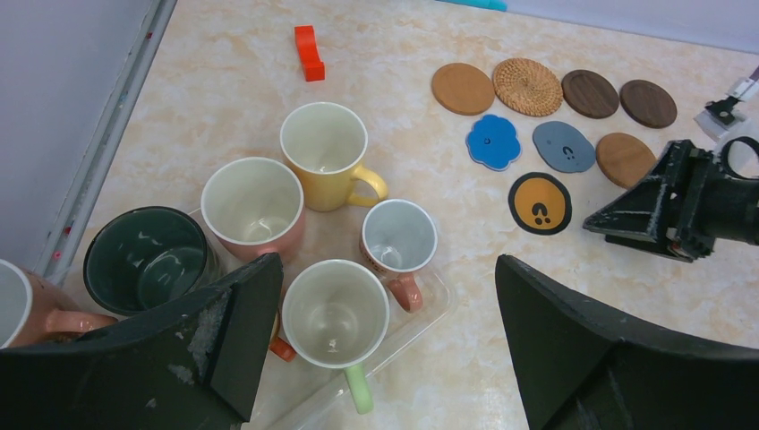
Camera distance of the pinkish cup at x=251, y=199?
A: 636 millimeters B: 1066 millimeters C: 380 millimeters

C

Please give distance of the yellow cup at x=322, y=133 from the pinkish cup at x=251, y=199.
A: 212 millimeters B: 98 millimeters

B

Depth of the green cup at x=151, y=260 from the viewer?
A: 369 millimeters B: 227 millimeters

A

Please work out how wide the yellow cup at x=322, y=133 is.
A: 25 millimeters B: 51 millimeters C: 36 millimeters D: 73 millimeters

D

